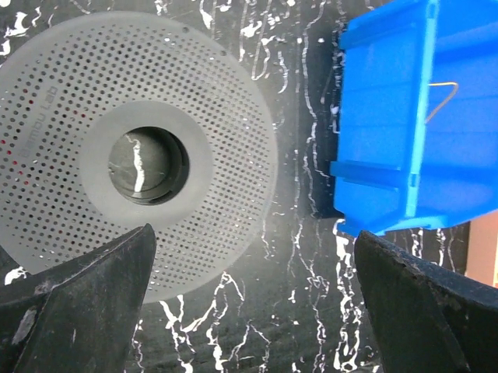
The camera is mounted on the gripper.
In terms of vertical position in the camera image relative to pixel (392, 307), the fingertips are further up.
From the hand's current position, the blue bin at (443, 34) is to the right.
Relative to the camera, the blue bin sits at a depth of 15.0 inches.
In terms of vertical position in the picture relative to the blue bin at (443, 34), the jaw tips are further down.
